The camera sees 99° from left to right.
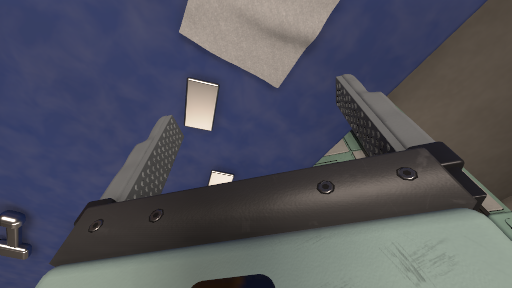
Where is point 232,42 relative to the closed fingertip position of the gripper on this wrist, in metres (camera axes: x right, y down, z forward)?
(-0.030, -0.114, 0.147)

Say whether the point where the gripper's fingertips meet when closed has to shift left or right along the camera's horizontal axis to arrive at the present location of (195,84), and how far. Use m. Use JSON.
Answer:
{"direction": "left", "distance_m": 0.089}

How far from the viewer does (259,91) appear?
0.347 meters

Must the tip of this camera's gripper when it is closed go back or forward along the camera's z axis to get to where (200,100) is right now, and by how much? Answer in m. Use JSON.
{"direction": "forward", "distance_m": 0.195}

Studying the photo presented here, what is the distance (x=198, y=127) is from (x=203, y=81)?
0.277 feet

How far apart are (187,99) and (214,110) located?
0.147 ft

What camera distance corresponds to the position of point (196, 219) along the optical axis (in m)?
0.061

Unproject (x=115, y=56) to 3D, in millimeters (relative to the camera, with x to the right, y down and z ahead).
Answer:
(-199, -124, 309)

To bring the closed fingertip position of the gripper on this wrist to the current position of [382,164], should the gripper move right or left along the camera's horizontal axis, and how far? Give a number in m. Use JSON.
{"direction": "right", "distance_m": 0.037}

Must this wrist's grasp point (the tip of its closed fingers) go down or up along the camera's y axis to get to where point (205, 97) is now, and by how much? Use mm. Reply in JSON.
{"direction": "up", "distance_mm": 49}

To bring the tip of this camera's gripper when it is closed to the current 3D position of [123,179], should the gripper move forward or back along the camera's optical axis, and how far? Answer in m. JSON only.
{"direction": "back", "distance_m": 0.046}

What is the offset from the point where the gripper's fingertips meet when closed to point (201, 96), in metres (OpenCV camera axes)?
(-0.083, -0.050, 0.191)

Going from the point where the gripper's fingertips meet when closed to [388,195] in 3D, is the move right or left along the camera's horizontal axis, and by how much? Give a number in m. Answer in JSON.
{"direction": "right", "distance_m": 0.034}

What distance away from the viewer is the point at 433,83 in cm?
117.6

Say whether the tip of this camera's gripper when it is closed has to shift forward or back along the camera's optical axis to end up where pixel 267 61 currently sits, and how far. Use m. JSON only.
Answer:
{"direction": "forward", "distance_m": 0.163}

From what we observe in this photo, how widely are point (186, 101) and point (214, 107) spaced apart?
0.146ft

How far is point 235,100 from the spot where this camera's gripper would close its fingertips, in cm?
21.3

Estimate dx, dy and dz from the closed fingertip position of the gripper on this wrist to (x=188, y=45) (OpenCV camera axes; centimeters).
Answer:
(-9.2, -11.2, 15.2)

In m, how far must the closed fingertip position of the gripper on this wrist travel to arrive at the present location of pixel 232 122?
0.235

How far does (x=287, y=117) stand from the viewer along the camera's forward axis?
378 millimetres
